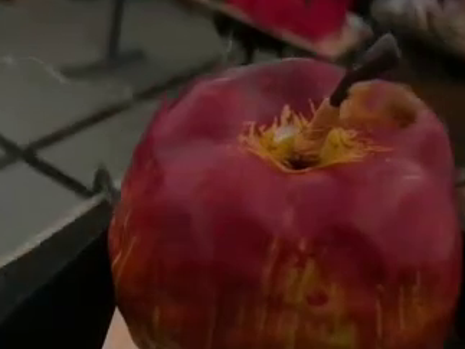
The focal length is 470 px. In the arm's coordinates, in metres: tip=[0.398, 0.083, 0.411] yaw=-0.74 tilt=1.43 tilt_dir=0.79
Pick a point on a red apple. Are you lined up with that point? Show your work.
Red apple: pixel (287, 230)
Spot straight below the gripper: (282, 235)
Gap right in the image ≈ -0.007 m
Gap up in the image ≈ -0.023 m
Image right, in the arm's axes = (cos(yaw), sin(yaw)) = (cos(-0.74), sin(-0.74)) = (0.738, -0.674)
Image up, in the arm's axes = (-sin(yaw), cos(yaw)) = (0.674, 0.738)
Move = gap right × image right + gap up × image up = -0.007 × (0.738, -0.674) + (-0.023) × (0.674, 0.738) = (-0.021, -0.012) m
Goal = tip + move = (0.398, 0.083) + (-0.021, -0.012) = (0.377, 0.071) m
Length of the move = √((-0.021)² + (-0.012)²) = 0.024 m
Lined up (within 0.02 m)? 0.024 ≥ 0.02, so no
